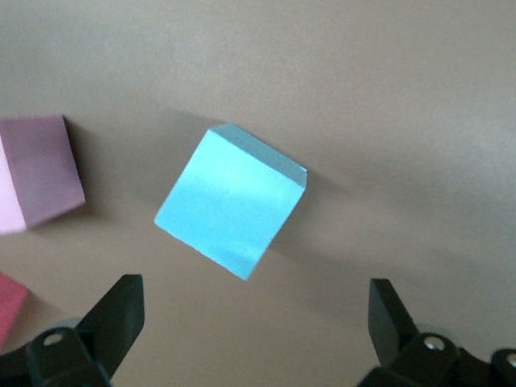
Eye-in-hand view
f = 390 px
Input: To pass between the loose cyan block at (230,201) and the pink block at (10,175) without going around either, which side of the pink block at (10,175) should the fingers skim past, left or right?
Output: Right.
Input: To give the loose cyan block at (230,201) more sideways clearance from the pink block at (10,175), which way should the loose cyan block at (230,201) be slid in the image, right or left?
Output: Right.
